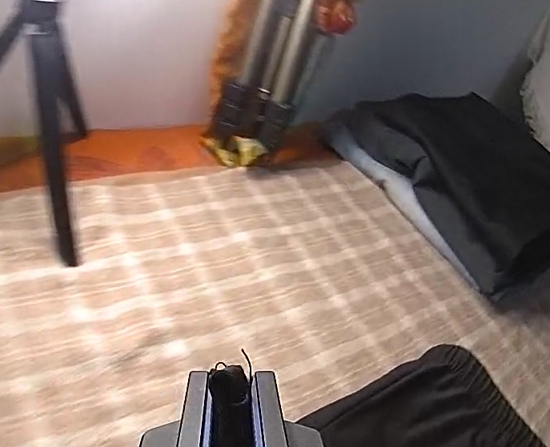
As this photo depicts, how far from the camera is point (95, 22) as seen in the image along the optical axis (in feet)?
1.23

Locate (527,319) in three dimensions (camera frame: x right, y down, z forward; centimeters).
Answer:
(26.2, 9.3, 45.3)

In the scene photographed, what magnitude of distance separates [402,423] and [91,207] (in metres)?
0.27

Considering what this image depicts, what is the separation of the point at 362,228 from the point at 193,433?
0.39 m

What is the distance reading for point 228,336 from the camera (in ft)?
1.03

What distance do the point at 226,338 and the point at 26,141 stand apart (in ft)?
0.86

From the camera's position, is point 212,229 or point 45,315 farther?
point 212,229

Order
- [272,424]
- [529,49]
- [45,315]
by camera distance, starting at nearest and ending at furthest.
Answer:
[272,424] < [45,315] < [529,49]

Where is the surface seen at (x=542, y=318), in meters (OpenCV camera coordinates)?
(0.287, 0.095, 0.464)

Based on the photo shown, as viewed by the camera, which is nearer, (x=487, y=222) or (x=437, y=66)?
(x=487, y=222)

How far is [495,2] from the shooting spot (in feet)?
2.09

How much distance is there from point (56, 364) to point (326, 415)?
6.34 inches

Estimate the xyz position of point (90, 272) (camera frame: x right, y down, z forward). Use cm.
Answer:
(-12.3, 3.2, 31.4)

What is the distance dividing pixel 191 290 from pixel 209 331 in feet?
0.12

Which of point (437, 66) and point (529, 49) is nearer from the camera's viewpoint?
point (437, 66)

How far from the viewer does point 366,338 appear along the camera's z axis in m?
0.36

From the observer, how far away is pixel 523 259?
16.18 inches

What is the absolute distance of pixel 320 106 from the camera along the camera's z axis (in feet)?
1.98

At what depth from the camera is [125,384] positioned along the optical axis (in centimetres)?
26.2

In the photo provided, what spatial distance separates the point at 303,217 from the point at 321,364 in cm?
15.8

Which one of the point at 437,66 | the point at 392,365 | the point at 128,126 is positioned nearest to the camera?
the point at 392,365

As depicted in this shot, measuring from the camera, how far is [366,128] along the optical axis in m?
0.54

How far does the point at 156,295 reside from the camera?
0.32m
